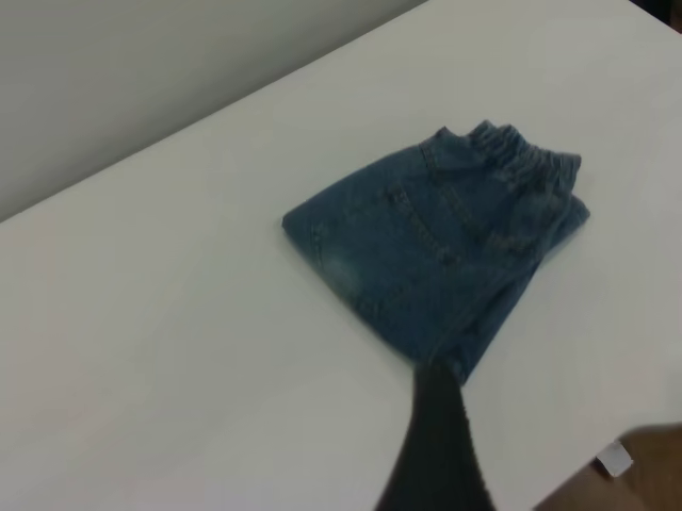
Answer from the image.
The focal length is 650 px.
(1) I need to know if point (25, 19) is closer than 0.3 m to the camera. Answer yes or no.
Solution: No
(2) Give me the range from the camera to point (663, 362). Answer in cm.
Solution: 60.5
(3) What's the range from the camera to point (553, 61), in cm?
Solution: 83.6
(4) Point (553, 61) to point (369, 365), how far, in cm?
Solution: 49.1
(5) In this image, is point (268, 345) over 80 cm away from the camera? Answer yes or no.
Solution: No
